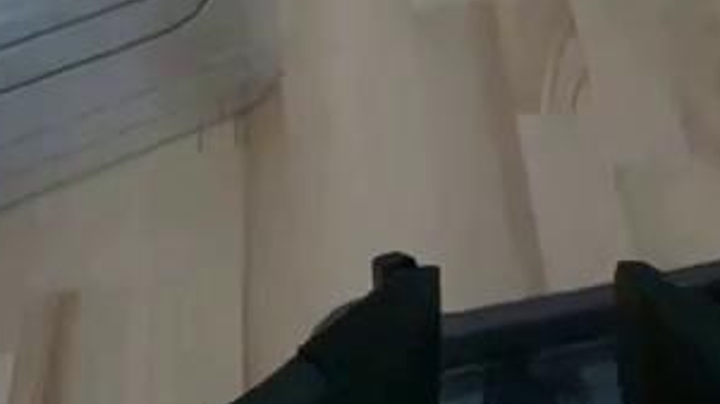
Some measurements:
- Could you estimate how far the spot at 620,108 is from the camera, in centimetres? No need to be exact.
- 40 centimetres
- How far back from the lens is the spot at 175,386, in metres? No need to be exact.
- 0.33 metres
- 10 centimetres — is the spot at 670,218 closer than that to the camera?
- no
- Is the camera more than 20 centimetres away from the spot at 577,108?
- yes
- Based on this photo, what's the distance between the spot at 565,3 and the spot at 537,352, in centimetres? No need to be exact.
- 22 centimetres
